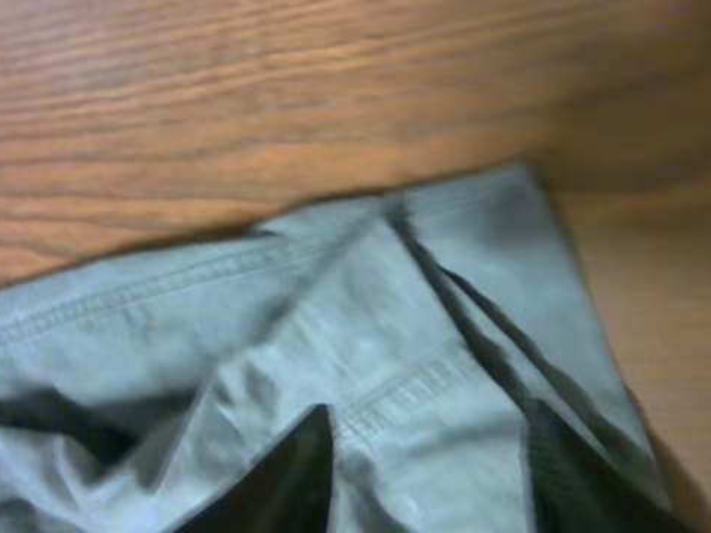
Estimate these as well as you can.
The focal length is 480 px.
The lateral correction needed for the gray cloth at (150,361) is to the left.
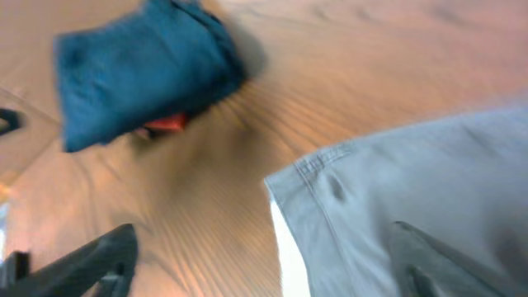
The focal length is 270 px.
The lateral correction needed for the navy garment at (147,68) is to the left.
